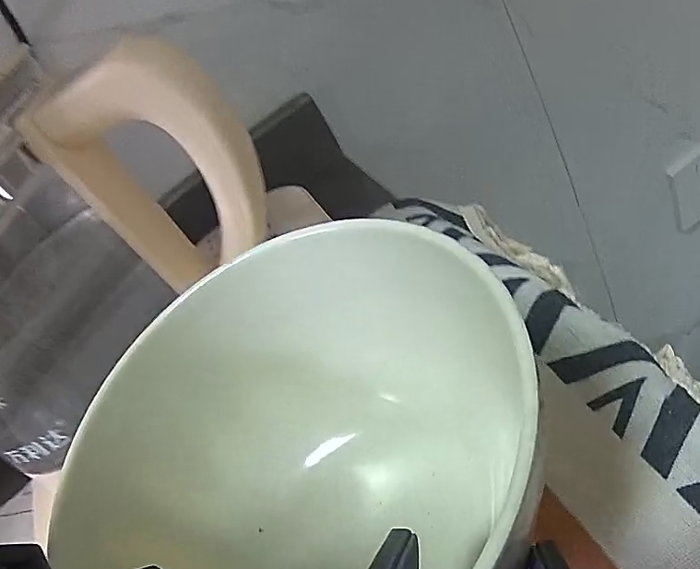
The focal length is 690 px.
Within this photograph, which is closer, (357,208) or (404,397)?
(404,397)

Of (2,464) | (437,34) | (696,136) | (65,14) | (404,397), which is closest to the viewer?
(404,397)

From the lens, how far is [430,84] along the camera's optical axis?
480 mm

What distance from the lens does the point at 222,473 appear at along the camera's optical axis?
19.8cm

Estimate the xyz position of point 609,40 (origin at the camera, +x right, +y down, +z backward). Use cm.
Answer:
(20.4, -20.9, -51.6)

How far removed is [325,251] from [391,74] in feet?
1.022

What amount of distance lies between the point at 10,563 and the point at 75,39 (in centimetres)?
34.6

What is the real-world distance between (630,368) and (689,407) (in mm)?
29

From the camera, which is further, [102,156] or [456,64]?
[456,64]

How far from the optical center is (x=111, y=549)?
0.578 feet

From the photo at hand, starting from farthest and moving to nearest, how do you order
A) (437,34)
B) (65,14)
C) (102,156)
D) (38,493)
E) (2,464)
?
1. (437,34)
2. (2,464)
3. (65,14)
4. (38,493)
5. (102,156)

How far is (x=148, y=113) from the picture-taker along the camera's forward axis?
0.241m

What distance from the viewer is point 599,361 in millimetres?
241

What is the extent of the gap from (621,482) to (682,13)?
0.498 m

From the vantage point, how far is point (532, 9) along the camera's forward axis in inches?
18.85

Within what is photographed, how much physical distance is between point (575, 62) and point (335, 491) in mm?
442

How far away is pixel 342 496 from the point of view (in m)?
0.193

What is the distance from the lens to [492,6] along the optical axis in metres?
0.467

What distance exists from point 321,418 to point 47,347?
12.3cm

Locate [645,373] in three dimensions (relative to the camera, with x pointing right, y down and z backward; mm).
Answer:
(104, 30, -226)

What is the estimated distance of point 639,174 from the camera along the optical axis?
0.599 meters

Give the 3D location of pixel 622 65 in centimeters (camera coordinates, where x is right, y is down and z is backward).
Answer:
(22.2, -19.4, -53.4)

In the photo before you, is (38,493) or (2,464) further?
(2,464)
